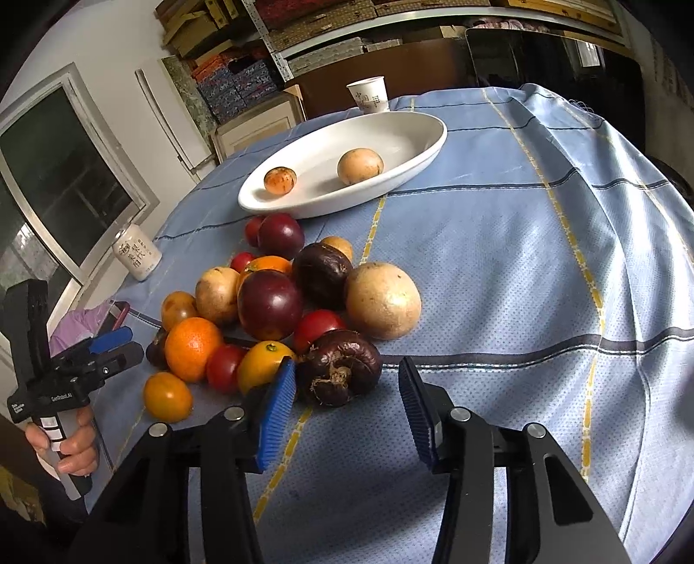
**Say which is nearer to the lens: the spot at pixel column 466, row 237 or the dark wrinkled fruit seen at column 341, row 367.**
The dark wrinkled fruit seen at column 341, row 367

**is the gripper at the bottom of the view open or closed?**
it's open, with a gap between its two fingers.

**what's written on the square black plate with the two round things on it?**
the plate with the two round things is actually white and oval, and no writing is visible on it.

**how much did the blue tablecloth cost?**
i can't tell its price from the photo.

